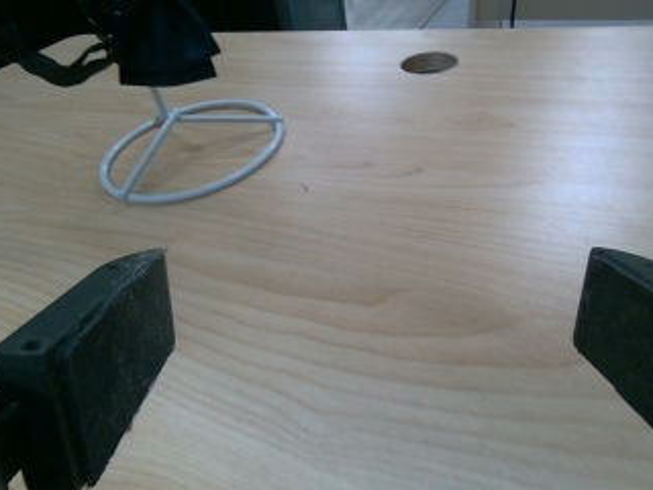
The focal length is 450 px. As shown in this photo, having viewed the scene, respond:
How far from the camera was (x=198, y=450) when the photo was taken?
0.16m

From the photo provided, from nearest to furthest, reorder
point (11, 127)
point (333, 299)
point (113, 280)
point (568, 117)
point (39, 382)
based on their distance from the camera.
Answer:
point (39, 382) < point (113, 280) < point (333, 299) < point (568, 117) < point (11, 127)

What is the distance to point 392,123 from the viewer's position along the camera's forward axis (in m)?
0.31

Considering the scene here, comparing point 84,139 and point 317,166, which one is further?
point 84,139

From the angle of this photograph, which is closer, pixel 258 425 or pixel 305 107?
pixel 258 425

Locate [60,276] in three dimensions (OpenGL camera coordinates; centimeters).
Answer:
(-14.8, -1.8, -25.0)

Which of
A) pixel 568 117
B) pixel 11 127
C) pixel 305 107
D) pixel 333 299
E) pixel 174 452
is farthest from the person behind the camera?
pixel 11 127

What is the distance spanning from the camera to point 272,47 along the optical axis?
471 mm

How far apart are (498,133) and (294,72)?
8.21 inches

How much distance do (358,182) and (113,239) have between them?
150 mm

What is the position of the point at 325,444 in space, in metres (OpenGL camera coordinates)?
(0.000, -0.071, -0.158)

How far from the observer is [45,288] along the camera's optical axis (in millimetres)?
244

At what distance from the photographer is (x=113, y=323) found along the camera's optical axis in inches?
2.84

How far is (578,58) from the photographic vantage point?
344 mm

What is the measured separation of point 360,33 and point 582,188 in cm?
31.8

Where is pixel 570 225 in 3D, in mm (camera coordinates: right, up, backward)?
(121, 10, -216)

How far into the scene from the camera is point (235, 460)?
0.16 metres

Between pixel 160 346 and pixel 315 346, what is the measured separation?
0.11 m

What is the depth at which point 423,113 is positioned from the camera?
0.32 metres

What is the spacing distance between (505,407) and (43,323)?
0.482ft

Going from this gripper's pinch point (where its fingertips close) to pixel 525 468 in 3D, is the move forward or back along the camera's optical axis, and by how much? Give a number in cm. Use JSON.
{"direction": "forward", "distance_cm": 2.9}

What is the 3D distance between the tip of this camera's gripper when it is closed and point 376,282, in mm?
98

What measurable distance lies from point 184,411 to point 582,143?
0.26 m

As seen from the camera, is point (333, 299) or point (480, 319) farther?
point (333, 299)

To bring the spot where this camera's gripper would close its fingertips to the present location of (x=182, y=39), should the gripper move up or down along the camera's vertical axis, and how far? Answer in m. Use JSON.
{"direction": "up", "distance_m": 0.106}

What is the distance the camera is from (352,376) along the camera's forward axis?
0.18 metres

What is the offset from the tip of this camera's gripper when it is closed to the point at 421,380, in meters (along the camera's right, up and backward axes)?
(0.025, -0.046, -0.058)
